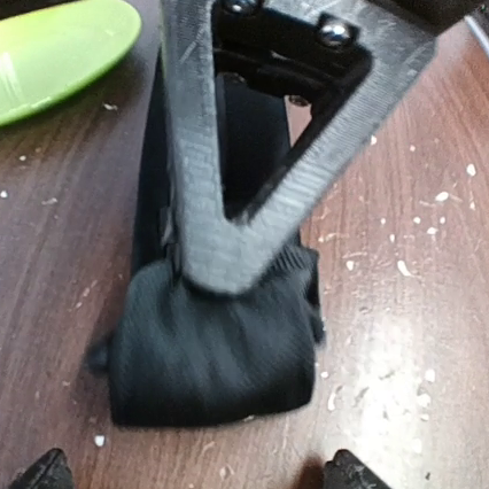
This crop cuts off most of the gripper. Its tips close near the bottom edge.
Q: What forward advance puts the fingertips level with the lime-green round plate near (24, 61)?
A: about 17.6 centimeters
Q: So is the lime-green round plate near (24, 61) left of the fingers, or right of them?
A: left
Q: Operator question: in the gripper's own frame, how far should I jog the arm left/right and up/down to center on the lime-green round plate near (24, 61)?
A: 11.0 centimeters to the left, then 12.5 centimeters up
